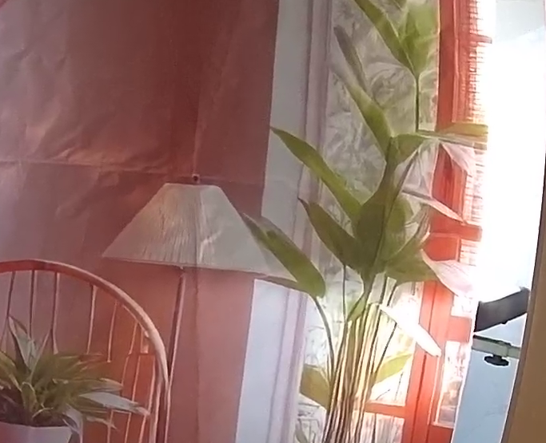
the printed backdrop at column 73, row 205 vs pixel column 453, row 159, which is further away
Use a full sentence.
Of the printed backdrop at column 73, row 205 and pixel column 453, row 159, the camera is farther from pixel column 453, row 159.
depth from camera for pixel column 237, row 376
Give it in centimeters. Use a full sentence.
Seen from the camera, pixel column 237, row 376 lies at a depth of 89.0 cm.
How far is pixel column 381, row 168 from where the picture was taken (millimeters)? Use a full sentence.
The camera is separated from pixel column 381, row 168 by 936 mm.
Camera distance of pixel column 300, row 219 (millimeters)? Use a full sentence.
Along the camera's viewing axis, pixel column 300, row 219 is 905 mm out.
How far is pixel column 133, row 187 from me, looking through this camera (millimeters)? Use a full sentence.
The z-distance from the camera to pixel column 133, row 187 is 845 mm.
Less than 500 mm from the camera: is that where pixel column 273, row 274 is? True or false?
False
